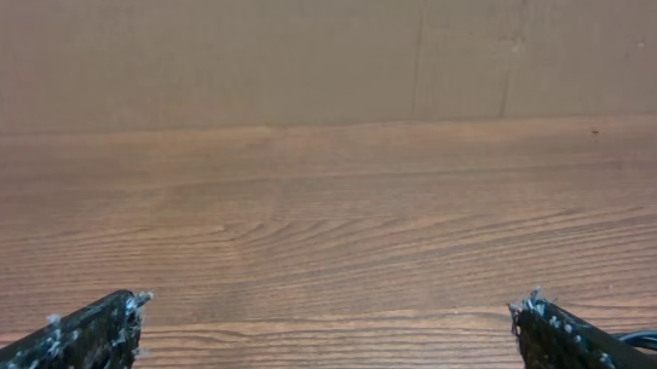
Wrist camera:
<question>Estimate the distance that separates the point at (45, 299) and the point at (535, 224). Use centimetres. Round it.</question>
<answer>45 centimeters</answer>
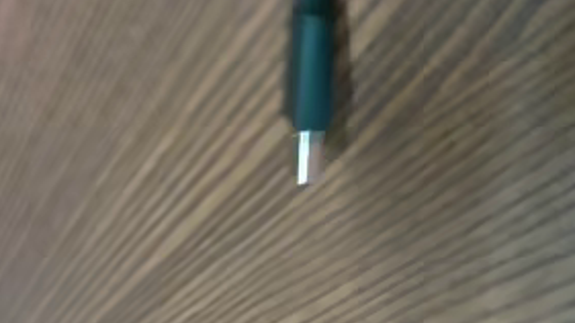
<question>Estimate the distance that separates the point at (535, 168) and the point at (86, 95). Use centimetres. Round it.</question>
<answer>14 centimeters</answer>
